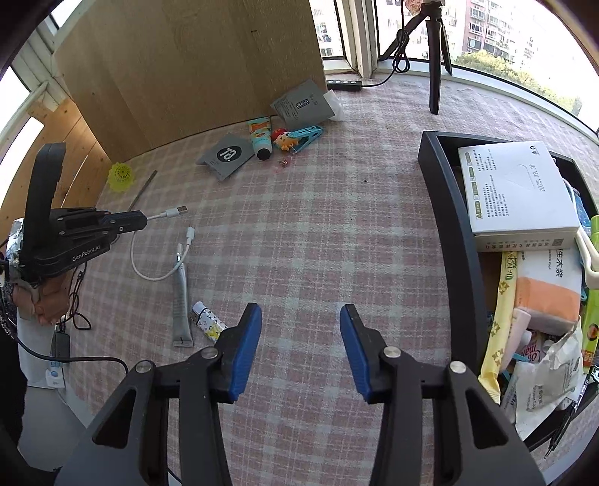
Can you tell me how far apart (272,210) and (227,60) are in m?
0.247

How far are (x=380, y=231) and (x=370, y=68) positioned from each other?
0.332 metres

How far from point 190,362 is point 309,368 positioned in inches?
5.70

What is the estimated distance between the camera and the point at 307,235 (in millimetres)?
235

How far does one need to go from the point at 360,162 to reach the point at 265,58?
20.6 centimetres

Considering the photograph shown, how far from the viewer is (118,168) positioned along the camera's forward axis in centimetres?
33.3

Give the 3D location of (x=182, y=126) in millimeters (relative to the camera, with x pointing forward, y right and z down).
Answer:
(346, -221, -229)

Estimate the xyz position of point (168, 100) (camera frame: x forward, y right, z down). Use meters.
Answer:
(0.295, -0.233, -0.263)

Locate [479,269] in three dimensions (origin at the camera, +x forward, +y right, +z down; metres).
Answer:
(0.139, 0.140, 0.016)

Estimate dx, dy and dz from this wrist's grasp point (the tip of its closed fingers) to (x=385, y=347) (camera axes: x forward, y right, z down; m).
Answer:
(-0.050, 0.032, 0.002)

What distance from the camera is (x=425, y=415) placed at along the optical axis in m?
0.145

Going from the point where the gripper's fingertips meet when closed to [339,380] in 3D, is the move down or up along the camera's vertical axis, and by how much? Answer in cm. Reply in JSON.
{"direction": "down", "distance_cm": 7.9}

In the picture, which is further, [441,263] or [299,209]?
[299,209]

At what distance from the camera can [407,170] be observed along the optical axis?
238 millimetres

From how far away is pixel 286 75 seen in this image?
0.263 m

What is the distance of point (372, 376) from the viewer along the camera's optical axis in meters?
0.066

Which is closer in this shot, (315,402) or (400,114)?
(315,402)

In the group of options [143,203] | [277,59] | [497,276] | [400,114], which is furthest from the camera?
[143,203]

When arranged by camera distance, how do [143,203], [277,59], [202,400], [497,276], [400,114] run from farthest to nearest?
1. [143,203]
2. [400,114]
3. [277,59]
4. [497,276]
5. [202,400]

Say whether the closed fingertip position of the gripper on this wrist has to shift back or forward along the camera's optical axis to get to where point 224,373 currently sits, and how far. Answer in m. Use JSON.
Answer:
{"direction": "back", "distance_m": 0.061}

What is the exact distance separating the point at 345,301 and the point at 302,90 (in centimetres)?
28.3

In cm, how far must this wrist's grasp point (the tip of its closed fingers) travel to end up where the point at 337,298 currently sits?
8.3

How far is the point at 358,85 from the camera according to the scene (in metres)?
0.302

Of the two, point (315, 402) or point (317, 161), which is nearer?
point (315, 402)

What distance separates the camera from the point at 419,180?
0.231 metres

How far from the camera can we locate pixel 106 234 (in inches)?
6.13

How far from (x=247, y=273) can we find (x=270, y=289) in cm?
3.2
